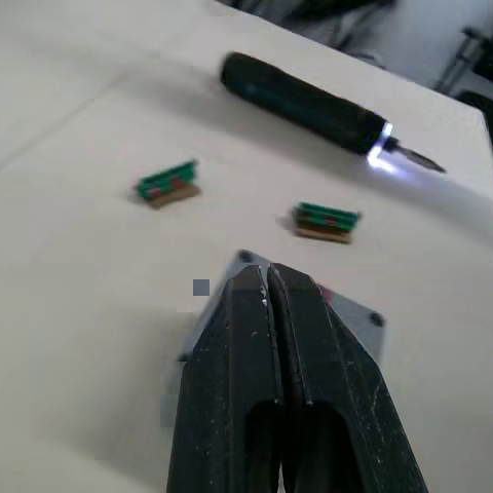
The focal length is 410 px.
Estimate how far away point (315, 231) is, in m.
0.280
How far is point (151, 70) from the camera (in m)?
0.413
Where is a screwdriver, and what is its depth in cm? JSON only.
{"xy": [350, 125], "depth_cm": 36.9}
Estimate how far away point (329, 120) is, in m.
0.374
